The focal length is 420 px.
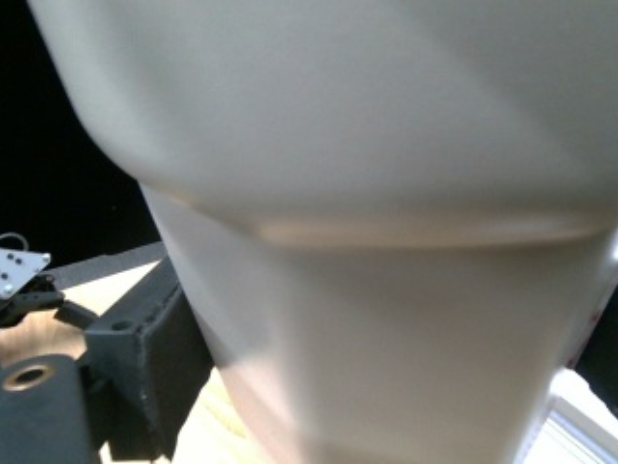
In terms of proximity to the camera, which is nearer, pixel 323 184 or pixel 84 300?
pixel 323 184

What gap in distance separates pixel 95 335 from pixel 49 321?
1.595 feet

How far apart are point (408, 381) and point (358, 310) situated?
0.64 inches

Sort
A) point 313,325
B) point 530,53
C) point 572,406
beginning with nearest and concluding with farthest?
point 530,53 < point 313,325 < point 572,406

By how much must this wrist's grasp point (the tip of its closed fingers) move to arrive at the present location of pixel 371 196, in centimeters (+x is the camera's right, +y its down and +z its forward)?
(-1.3, -1.0, -6.5)

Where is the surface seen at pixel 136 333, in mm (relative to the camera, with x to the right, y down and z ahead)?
(-26, 15, 66)

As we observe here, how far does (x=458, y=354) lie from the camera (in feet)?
0.20

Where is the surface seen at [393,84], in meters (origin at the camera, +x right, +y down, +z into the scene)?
(0.008, -0.015, 0.041)

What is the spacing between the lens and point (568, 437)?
1.058ft

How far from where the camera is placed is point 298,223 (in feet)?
0.16

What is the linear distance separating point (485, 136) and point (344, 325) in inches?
1.24

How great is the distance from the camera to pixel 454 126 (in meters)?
0.04

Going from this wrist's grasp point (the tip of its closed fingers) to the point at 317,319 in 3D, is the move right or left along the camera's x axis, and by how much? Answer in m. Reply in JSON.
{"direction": "left", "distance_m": 0.018}

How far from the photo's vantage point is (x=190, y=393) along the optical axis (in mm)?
80

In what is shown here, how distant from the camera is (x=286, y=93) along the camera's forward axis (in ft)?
0.14

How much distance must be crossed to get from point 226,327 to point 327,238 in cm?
3.0

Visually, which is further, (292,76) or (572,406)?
(572,406)

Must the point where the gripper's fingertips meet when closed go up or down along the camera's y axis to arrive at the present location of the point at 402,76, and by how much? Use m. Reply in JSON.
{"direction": "up", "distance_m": 0.022}

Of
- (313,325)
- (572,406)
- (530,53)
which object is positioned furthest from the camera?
(572,406)

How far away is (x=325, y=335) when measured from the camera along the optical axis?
6.0 cm

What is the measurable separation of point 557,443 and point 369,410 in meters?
0.34

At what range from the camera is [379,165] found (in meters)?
0.04

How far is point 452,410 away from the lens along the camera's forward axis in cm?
6.6

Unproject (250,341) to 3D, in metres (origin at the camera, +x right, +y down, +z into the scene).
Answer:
(-0.009, 0.017, 0.068)

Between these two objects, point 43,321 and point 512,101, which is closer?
point 512,101

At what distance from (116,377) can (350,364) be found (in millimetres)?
37

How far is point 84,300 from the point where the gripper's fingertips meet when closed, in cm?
49.1
